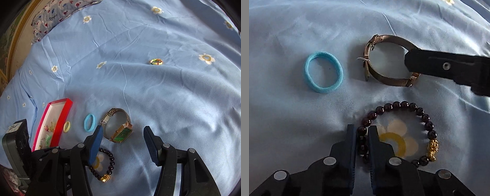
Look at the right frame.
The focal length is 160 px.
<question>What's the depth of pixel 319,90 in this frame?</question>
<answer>The camera sees pixel 319,90 at a depth of 0.128 metres.</answer>
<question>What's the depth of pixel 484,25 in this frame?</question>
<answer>The camera sees pixel 484,25 at a depth of 0.254 metres.</answer>
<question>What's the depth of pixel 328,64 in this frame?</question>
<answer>The camera sees pixel 328,64 at a depth of 0.142 metres.</answer>
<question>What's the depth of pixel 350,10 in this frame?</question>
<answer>The camera sees pixel 350,10 at a depth of 0.172 metres.</answer>
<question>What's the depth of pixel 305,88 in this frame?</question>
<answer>The camera sees pixel 305,88 at a depth of 0.130 metres.</answer>
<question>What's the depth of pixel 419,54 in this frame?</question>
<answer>The camera sees pixel 419,54 at a depth of 0.117 metres.</answer>
